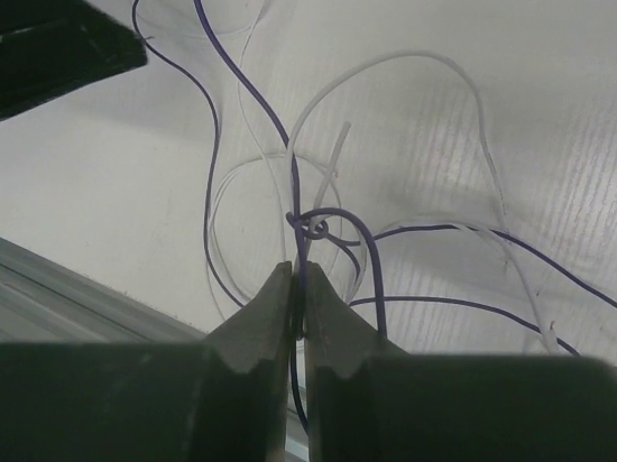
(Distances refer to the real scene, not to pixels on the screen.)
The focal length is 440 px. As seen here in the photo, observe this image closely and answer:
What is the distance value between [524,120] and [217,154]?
0.17m

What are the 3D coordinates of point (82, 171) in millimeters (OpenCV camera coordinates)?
(-160, -43, 309)

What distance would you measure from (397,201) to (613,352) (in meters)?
0.12

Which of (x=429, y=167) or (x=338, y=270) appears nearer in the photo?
(x=429, y=167)

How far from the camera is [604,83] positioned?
0.19 metres

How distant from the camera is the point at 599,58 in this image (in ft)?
0.61

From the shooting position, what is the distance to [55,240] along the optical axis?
1.079ft

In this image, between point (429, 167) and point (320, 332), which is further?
point (429, 167)

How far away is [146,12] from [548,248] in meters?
0.27

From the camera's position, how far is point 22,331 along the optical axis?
0.36 m

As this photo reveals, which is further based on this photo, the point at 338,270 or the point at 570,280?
the point at 338,270

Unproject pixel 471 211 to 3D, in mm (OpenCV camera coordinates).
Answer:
(79, -10, 212)

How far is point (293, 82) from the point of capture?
0.786 ft

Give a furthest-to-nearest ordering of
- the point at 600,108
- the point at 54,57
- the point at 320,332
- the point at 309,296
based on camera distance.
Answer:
the point at 600,108
the point at 54,57
the point at 309,296
the point at 320,332

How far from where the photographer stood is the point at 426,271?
22.4 centimetres

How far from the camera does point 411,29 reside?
0.699 ft

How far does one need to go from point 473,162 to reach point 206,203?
0.507 ft

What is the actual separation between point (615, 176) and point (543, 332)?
0.250ft

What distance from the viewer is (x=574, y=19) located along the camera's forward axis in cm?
18.7

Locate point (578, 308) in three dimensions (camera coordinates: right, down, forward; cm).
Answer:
(12.2, 3.5, 19.9)

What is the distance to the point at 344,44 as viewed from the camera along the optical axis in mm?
227

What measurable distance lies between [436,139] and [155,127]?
0.573 feet

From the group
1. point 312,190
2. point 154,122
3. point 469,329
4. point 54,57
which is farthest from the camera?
point 154,122
